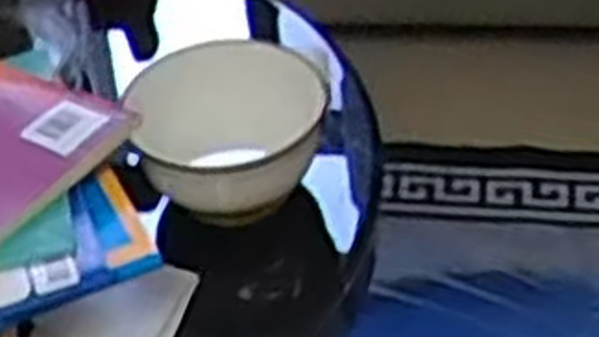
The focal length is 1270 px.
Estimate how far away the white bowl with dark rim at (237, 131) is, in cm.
83.6
